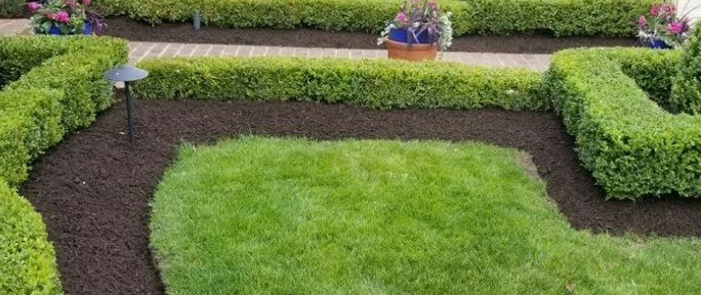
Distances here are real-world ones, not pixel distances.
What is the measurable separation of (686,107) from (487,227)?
2029mm

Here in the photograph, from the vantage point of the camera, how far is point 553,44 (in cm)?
867

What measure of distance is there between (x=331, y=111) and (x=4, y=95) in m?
2.37

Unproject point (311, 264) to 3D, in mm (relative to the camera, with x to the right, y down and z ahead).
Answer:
(-202, 611, 3719)

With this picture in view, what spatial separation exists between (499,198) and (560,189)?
488 mm

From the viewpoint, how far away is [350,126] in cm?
560

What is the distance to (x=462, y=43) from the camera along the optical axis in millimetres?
8559

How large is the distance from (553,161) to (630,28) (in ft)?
15.2

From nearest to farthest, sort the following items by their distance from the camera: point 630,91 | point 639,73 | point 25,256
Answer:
1. point 25,256
2. point 630,91
3. point 639,73

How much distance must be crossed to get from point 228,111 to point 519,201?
97.7 inches

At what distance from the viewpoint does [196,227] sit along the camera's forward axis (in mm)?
4072

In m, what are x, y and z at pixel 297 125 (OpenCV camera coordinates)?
(-0.41, -0.17, 5.57)

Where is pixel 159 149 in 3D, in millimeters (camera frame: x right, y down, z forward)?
(-1332, 18, 5002)

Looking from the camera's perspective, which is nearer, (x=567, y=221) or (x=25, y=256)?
(x=25, y=256)

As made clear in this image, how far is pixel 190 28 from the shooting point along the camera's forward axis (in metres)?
8.73

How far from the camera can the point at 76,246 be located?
146 inches

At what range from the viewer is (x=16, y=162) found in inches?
161

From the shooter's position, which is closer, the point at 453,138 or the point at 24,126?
the point at 24,126

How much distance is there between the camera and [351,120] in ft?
18.6

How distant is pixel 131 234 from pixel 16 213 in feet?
2.69

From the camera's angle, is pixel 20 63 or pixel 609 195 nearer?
pixel 609 195

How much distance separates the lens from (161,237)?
396cm

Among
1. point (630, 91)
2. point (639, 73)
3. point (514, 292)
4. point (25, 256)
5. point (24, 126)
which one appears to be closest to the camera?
point (25, 256)
